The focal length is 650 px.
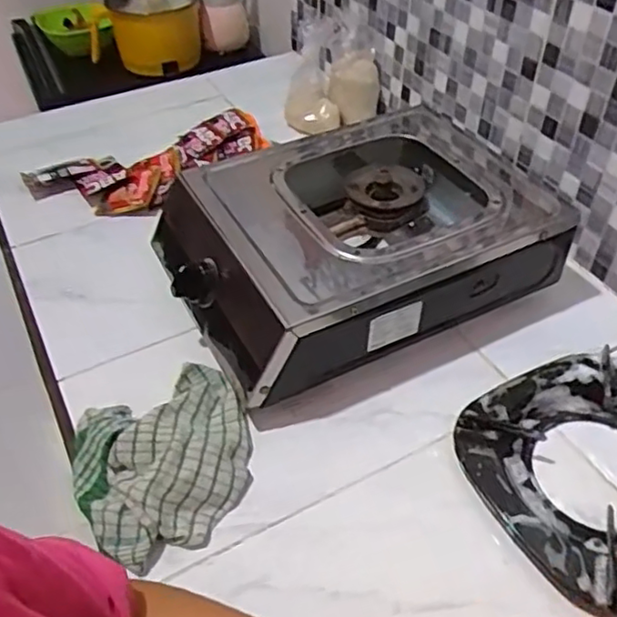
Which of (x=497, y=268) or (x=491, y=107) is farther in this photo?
(x=491, y=107)

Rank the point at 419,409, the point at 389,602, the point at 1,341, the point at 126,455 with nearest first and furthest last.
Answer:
the point at 389,602 → the point at 126,455 → the point at 419,409 → the point at 1,341

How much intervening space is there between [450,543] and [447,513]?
0.093 feet

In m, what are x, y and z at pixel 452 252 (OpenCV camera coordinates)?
(0.138, -0.053, 0.620)

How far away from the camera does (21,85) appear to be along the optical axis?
148.7 cm

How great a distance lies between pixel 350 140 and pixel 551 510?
0.47 m

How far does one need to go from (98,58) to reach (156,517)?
1105 mm

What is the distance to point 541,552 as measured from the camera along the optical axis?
1.651ft

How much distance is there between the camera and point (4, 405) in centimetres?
204.2

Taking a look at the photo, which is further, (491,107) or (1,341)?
(1,341)

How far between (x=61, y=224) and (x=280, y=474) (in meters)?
0.52

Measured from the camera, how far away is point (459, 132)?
0.87 metres

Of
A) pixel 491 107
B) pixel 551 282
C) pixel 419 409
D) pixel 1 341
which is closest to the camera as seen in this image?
pixel 419 409

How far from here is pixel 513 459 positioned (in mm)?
581

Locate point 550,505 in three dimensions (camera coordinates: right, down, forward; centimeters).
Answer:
(20.4, 16.6, 54.8)

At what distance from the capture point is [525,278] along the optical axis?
0.68 m

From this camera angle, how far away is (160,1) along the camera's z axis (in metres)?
1.27

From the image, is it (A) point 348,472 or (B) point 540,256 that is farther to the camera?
(B) point 540,256

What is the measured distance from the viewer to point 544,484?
0.57 metres

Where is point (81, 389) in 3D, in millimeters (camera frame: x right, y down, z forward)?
(-255, 91, 730)

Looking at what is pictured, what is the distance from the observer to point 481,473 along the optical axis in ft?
1.83

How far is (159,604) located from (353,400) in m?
0.29

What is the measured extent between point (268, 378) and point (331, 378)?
3.01 inches
